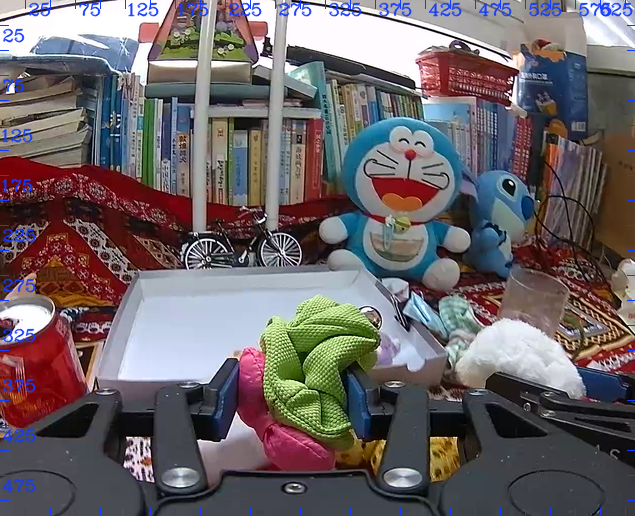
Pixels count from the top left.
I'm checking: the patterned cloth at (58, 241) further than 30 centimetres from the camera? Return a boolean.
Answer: true
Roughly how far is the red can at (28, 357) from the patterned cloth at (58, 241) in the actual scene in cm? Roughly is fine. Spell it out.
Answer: thirty-six centimetres
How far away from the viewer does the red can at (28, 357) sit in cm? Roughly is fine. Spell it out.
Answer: fifteen centimetres
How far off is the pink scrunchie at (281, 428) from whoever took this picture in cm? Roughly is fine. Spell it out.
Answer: thirteen centimetres
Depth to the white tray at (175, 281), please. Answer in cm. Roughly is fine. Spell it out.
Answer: forty-five centimetres
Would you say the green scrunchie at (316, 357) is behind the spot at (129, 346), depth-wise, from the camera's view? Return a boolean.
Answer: false
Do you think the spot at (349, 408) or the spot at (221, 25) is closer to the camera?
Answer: the spot at (349, 408)
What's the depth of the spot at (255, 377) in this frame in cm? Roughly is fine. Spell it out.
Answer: thirteen centimetres
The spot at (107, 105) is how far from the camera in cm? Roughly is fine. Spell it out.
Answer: forty-four centimetres
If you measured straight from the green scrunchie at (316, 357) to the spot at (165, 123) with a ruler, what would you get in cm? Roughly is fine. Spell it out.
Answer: forty-nine centimetres
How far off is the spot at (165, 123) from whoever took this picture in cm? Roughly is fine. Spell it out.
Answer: fifty centimetres
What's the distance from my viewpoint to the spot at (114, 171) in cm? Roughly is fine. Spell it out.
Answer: forty-seven centimetres
